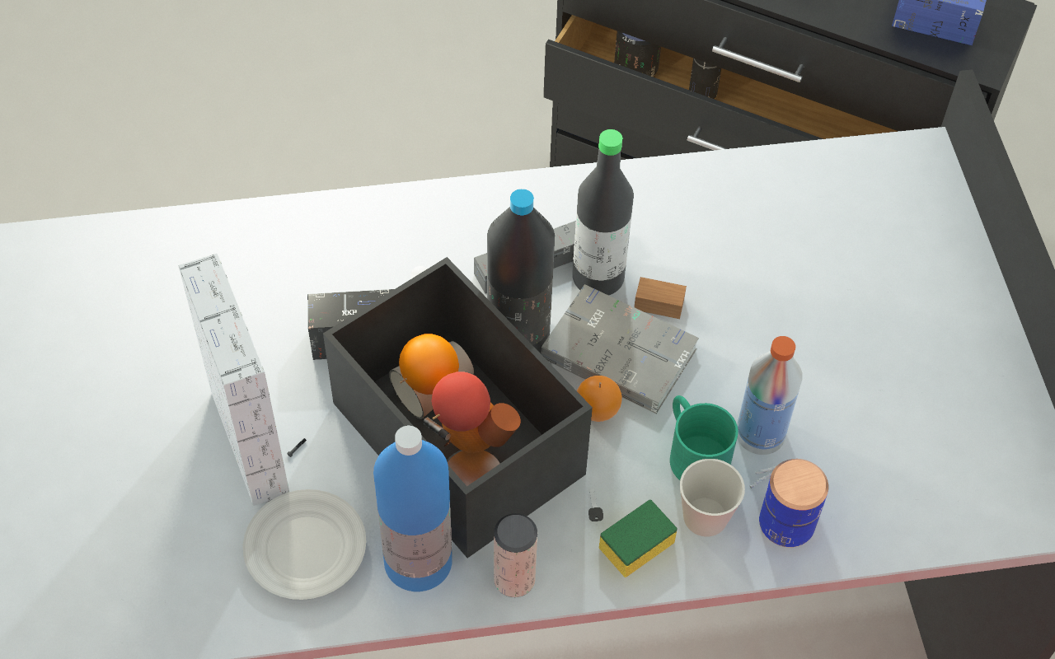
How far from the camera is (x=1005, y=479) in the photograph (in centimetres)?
220.6

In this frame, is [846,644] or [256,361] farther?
[846,644]

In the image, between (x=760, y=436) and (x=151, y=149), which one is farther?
(x=151, y=149)

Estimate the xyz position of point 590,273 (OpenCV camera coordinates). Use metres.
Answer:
(0.089, -0.079, 2.324)

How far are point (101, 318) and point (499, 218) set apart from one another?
618mm

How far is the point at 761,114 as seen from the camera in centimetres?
302.1

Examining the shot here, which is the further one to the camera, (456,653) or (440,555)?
(456,653)

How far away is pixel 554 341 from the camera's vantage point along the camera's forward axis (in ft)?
7.50

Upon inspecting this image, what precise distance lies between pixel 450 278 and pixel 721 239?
0.46m

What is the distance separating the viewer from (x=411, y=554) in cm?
201.1

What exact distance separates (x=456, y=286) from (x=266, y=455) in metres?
0.34

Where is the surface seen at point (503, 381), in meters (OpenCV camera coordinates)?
(-0.033, 0.071, 2.242)

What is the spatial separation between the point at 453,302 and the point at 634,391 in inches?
10.79

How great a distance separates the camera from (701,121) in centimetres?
289.2

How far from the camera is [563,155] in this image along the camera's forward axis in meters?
3.26

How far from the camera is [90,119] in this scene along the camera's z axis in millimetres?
3624

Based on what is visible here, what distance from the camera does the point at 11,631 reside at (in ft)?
6.75
